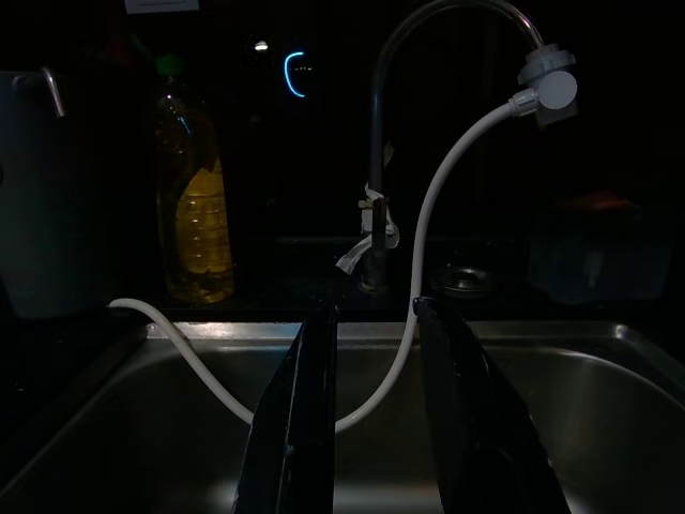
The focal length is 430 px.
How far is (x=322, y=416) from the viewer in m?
0.068

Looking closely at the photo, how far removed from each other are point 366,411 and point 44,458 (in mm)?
276

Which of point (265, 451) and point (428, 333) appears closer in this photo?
point (265, 451)

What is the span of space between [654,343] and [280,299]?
0.389 meters

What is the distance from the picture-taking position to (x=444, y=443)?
74mm

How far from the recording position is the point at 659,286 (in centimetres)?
47.3

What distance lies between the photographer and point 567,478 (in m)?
0.444

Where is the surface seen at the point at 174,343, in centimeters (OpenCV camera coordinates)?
(-17.6, 10.7, 45.4)

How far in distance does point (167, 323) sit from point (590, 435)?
44.8cm

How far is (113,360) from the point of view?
0.429m

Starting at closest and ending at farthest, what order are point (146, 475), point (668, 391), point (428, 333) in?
point (428, 333), point (668, 391), point (146, 475)

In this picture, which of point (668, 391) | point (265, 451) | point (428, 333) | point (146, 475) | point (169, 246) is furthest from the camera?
point (169, 246)

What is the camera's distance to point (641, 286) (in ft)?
1.552

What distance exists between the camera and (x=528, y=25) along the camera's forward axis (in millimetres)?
361

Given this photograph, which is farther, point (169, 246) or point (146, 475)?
point (169, 246)

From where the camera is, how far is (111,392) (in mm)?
401

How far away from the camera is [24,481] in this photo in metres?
0.304

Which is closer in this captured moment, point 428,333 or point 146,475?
point 428,333

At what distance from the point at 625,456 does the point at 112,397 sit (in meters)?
0.478

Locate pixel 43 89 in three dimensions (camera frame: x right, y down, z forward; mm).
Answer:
(-272, -138, 397)

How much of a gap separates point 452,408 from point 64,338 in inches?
18.09

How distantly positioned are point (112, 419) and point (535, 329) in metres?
0.431

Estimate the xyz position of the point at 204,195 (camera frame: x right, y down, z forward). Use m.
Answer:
(-0.150, -0.051, 0.476)
